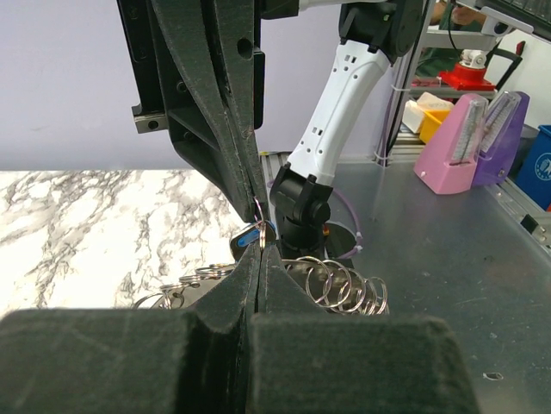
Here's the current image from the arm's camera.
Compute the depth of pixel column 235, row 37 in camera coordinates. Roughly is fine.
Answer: 6in or so.
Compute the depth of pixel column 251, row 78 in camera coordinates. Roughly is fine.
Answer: 6in or so.
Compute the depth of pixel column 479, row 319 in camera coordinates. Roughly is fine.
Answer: 20in or so.
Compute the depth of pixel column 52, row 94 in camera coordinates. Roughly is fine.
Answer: 27in or so.
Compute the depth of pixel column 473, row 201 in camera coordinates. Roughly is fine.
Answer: 29in or so.
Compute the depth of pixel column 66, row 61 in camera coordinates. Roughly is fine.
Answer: 25in or so.
